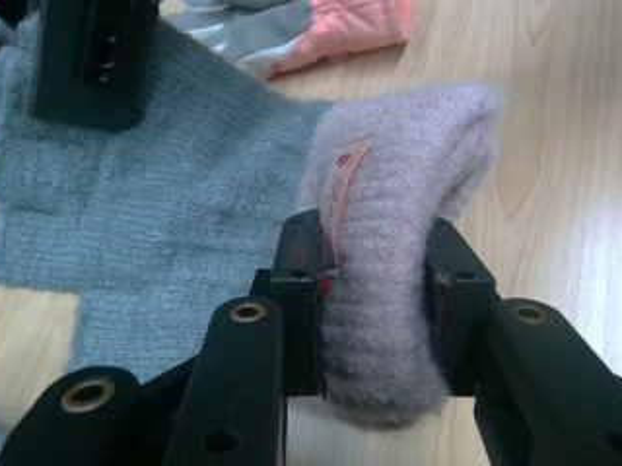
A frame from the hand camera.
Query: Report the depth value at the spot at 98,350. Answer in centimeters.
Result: 10.5 centimetres
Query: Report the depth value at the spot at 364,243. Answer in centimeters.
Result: 8.8 centimetres
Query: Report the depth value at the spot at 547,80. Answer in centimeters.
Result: 25.5 centimetres
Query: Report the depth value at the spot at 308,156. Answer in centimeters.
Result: 13.3 centimetres
